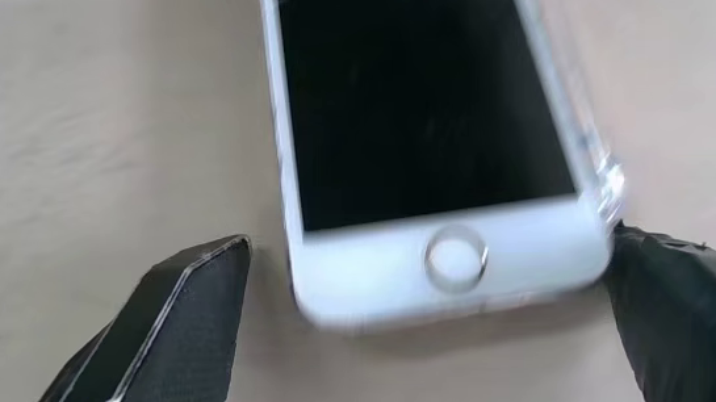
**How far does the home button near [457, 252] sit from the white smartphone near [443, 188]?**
1.3 centimeters

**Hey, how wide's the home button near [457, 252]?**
1.1 centimeters

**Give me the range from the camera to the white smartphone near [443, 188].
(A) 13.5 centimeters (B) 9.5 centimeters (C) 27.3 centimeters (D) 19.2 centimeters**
(B)

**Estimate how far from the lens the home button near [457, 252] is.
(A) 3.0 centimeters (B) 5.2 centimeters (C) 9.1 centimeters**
(C)

